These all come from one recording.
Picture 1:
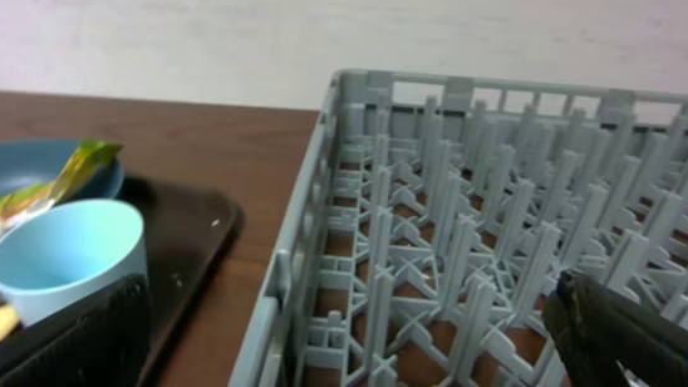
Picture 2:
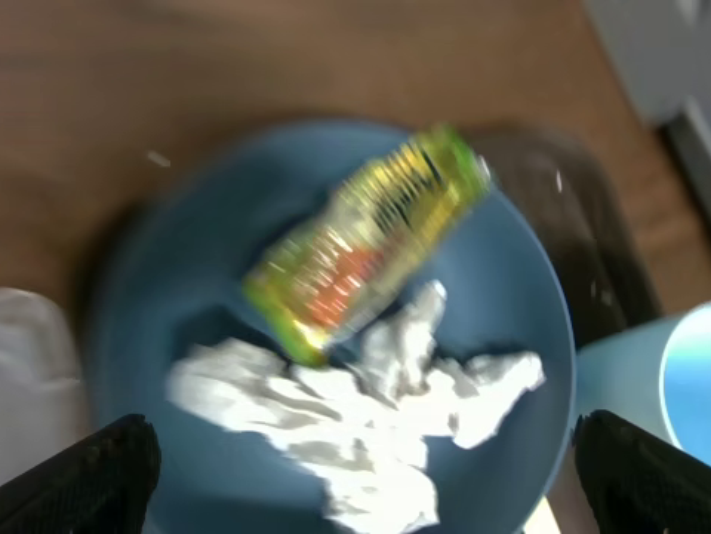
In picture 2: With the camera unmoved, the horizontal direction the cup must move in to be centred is left.
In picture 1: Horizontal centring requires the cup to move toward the right.
